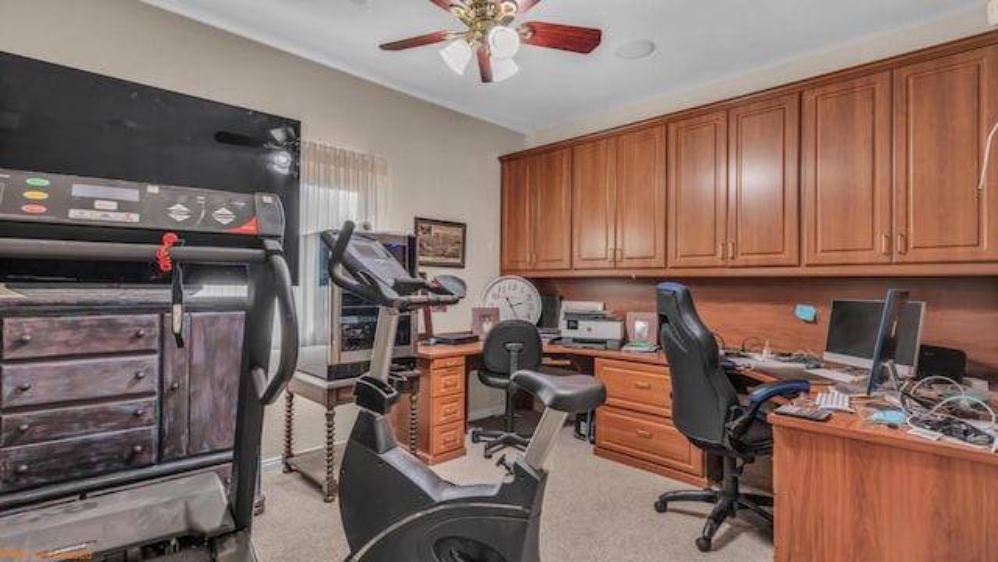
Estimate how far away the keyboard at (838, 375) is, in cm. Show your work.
Opposite edges: (806, 372), (864, 378)
True size ≈ 32.8 cm
Apparent size = √((864 - 806)² + (378 - 372)²) = 58 px
Focal length ≈ 470 px
Distance from the camera = focal length · true size / apparent size = 470 · 32.8 / 58 = 265.8 cm
